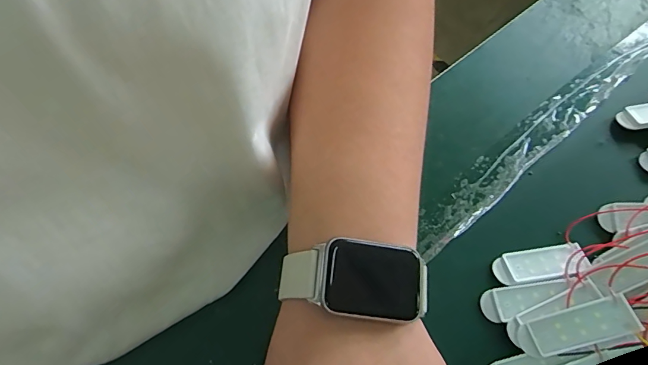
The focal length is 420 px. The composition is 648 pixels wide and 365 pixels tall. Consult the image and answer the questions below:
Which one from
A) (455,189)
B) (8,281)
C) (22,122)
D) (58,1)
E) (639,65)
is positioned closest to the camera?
(58,1)

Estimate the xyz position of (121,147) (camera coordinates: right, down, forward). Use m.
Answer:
(-0.086, -0.015, 0.173)

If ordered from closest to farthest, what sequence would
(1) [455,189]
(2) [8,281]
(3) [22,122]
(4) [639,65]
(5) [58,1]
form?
(5) [58,1]
(3) [22,122]
(2) [8,281]
(1) [455,189]
(4) [639,65]

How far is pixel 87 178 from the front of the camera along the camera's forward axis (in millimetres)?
178

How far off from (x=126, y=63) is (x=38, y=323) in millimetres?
151

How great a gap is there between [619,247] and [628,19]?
9.63 inches

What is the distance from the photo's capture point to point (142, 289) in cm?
22.4

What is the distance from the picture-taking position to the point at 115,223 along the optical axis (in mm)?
199

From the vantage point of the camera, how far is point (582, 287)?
0.259 metres

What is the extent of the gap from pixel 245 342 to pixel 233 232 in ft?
0.233

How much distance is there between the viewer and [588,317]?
23.6 cm

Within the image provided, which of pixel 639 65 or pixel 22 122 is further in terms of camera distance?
pixel 639 65

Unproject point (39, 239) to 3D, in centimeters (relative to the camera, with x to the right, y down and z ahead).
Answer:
(-12.8, 2.5, 18.4)

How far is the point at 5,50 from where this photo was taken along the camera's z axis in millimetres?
124

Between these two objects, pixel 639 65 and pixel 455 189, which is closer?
pixel 455 189

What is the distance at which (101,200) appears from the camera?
0.189 m

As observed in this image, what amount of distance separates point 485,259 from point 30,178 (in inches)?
10.17

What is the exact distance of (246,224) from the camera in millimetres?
244

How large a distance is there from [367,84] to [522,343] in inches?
6.75

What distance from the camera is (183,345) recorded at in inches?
9.89

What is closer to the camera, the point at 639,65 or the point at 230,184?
the point at 230,184

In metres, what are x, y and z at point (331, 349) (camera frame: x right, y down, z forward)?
(0.003, 0.067, 0.171)

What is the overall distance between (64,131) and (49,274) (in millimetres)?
78
